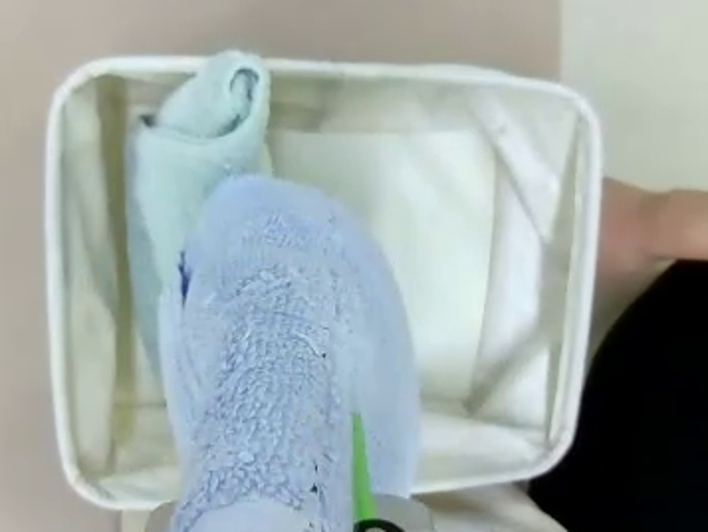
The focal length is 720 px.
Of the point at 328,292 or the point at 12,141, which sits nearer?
the point at 328,292

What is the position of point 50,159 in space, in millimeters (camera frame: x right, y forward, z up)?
(-133, 297, 47)

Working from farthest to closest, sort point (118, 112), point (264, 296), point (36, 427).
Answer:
point (36, 427)
point (118, 112)
point (264, 296)

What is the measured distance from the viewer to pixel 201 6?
43.1 cm

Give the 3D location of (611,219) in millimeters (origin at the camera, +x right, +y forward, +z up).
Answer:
(207, 555, 36)

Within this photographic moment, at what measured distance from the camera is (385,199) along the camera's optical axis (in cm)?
46.6

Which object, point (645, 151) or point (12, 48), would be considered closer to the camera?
point (12, 48)

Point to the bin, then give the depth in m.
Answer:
[90,94], 0.311 m

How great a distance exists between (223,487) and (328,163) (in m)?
0.378

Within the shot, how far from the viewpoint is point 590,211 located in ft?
1.262

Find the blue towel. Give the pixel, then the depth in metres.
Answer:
[288,374], 0.114 metres

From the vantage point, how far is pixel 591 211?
38.4 centimetres

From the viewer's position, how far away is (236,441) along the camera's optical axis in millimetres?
97

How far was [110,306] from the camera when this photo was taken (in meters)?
0.366

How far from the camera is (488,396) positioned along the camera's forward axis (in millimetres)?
466

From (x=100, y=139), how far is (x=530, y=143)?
247 millimetres

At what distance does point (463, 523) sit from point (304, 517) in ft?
1.095

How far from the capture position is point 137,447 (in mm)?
382

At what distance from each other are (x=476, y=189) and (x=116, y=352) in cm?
25.2
